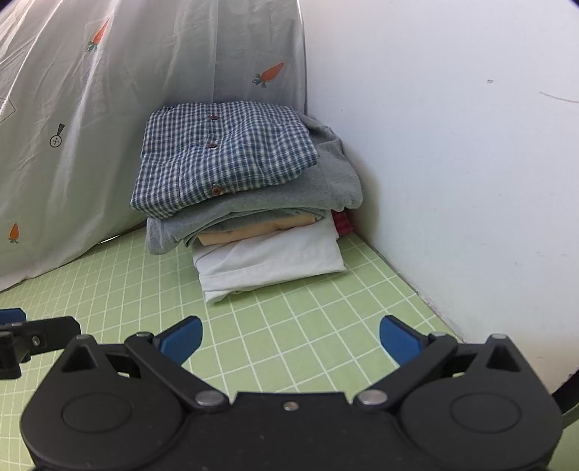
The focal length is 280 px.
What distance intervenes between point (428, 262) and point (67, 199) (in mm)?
699

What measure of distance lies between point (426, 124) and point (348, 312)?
10.34 inches

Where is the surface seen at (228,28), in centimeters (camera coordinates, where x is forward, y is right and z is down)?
(39.6, -11.2, -37.9)

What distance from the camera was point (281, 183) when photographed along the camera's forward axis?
14.10 inches

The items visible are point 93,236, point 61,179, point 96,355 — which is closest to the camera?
point 96,355

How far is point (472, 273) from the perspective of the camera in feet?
0.881

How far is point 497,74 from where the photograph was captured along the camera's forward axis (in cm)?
16.2

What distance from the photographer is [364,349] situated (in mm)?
314

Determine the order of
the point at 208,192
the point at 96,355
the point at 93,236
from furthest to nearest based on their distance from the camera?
the point at 93,236
the point at 208,192
the point at 96,355

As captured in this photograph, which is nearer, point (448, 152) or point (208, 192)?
point (448, 152)

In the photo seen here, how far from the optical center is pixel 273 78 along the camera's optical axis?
483 millimetres

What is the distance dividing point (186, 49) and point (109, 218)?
1.295ft

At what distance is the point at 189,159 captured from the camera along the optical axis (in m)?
0.385

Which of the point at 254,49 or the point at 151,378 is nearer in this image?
the point at 151,378

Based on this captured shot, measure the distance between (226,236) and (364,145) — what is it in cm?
24.7

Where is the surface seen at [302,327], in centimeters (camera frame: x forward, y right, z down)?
(35.7, 1.7, 12.2)

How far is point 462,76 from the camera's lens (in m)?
0.198

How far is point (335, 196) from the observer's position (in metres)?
0.385

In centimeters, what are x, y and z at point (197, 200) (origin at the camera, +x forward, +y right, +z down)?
(35.8, -12.4, -4.8)

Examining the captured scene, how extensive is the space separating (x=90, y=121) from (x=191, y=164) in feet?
0.893

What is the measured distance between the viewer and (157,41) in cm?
37.1

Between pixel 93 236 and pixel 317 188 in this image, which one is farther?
pixel 93 236

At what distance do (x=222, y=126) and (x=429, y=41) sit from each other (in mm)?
346
